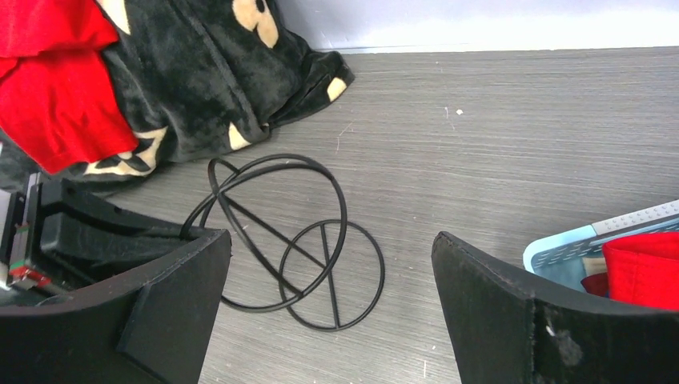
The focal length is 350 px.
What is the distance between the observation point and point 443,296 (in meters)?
0.134

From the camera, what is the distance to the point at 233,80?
0.457 m

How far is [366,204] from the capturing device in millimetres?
471

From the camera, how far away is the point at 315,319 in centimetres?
43.5

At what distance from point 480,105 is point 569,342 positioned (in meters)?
0.460

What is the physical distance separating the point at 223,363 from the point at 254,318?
2.70 inches

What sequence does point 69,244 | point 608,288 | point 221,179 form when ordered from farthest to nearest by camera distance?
point 221,179
point 608,288
point 69,244

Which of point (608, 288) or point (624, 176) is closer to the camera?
point (608, 288)

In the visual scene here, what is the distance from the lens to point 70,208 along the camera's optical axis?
205 millimetres

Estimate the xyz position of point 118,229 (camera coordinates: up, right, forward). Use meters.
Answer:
(-0.022, -0.144, 0.228)

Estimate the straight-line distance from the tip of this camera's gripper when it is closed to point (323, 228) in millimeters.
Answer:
329

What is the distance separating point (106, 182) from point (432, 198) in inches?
20.24

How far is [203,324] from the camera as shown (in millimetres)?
121

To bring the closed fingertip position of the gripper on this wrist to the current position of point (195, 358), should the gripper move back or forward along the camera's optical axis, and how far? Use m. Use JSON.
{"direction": "back", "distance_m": 0.035}

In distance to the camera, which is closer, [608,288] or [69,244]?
[69,244]

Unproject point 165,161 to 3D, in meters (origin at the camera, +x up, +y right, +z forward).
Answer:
(0.064, -0.309, 0.627)

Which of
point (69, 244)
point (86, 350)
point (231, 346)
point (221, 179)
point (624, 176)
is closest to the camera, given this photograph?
point (86, 350)

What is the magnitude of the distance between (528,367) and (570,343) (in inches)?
0.70

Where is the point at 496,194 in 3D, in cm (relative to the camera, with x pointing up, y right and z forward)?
(0.2, 19.6, 41.9)

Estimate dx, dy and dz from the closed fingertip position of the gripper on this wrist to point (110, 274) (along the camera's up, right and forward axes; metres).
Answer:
(-0.032, -0.140, 0.068)

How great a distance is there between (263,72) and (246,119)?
7.1cm

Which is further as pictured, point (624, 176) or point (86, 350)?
point (624, 176)

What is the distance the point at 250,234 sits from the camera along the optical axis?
51.4 centimetres

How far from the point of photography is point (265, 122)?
1.757 feet

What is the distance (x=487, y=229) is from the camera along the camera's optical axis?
40.8 cm

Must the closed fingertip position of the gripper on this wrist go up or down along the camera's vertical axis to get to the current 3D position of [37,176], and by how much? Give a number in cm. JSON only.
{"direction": "up", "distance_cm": 3.1}

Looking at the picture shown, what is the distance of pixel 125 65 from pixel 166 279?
0.407m
